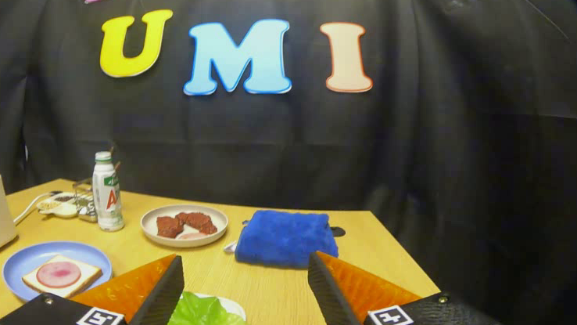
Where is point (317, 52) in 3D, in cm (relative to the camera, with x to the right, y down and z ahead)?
(11.2, -41.6, 77.0)

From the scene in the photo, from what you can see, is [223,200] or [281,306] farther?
[223,200]

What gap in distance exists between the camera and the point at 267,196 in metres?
0.824

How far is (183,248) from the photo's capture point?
0.444m

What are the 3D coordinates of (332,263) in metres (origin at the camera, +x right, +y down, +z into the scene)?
(0.028, 0.067, 0.134)

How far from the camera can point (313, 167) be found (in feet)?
2.707

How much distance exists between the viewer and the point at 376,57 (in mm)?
786

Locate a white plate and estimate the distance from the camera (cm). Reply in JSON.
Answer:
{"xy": [228, 306], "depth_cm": 28.0}

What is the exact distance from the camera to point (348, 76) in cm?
78.7

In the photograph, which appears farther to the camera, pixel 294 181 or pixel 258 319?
pixel 294 181

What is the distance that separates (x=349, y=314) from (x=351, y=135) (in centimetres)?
78.1

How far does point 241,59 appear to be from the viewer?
2.479 ft

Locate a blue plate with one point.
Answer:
[23, 268]

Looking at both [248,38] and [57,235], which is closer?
[57,235]

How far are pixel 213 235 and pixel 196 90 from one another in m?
0.551

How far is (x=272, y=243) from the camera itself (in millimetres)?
421

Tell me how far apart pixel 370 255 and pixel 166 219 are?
453 millimetres

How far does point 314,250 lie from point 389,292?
1.097 ft

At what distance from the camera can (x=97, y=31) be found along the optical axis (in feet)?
2.176
